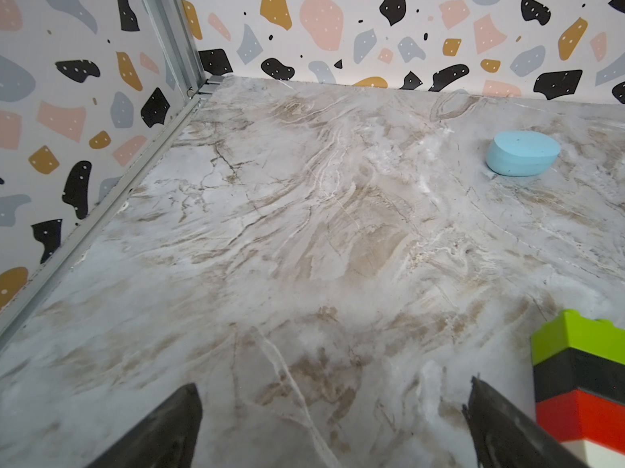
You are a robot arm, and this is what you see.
Operator: Which one's further back, the spot at pixel [161, 352] or the lime brick located at [582, 338]?
Robot: the spot at pixel [161, 352]
Operator: Going by depth from the camera, is the spot at pixel [31, 337] the nearer one relative to the spot at pixel [36, 176]?
Robot: yes
Operator: I want to know how far the spot at pixel [301, 300] is from the camera.
Robot: 185 mm
Operator: How far are the lime brick located at [582, 338] and the spot at pixel [301, 300] from each other?
Robot: 158 mm
